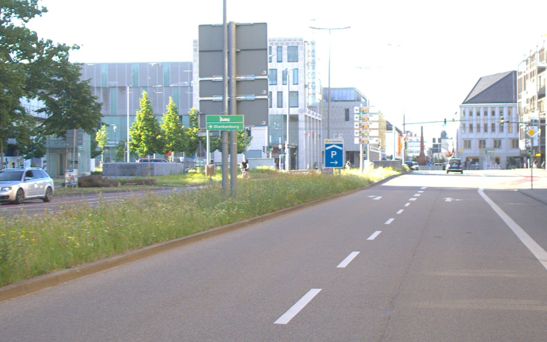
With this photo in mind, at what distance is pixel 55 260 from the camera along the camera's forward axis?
14.5 m

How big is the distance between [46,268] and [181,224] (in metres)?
7.10

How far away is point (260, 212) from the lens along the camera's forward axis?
91.7ft

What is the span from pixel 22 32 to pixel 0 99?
8.57 metres

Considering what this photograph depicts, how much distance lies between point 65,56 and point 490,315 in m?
58.9

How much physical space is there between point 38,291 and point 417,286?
4.58m

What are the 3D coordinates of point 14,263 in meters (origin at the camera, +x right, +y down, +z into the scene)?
(-2.78, 0.98, 12.65)

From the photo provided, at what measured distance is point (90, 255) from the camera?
15.4 metres

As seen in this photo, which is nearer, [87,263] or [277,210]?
[87,263]

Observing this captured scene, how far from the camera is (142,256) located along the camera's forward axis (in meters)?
17.0

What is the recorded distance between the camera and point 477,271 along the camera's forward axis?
16440 millimetres

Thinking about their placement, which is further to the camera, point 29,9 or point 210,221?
point 29,9

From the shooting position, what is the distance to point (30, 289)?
12.5 m

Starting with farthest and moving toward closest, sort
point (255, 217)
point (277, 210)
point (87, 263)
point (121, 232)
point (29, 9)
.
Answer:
point (29, 9)
point (277, 210)
point (255, 217)
point (121, 232)
point (87, 263)

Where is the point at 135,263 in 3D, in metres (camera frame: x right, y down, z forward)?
(-1.91, 1.27, 16.35)

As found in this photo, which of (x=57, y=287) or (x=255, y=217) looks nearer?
(x=57, y=287)

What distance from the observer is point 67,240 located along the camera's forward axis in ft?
52.2

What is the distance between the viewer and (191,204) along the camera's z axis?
2707 cm

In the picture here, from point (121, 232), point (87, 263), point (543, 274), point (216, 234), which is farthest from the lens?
point (216, 234)

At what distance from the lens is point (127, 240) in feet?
56.5

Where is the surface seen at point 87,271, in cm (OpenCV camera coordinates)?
(-223, 120, 1420)

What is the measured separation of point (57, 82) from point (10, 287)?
5695cm

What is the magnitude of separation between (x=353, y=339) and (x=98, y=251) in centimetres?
633
